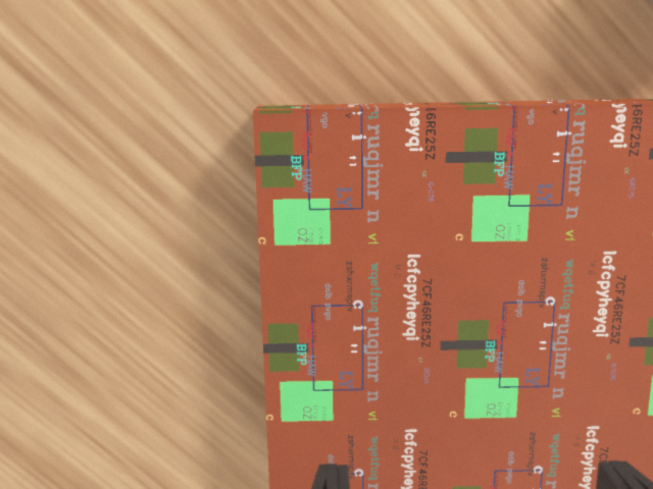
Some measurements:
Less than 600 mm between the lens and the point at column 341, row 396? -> Yes.
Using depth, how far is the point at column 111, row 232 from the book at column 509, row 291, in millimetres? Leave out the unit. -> 133
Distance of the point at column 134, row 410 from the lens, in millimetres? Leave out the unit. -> 255
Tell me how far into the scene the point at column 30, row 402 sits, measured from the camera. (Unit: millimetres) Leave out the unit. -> 254
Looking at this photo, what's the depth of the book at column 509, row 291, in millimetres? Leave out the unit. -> 223
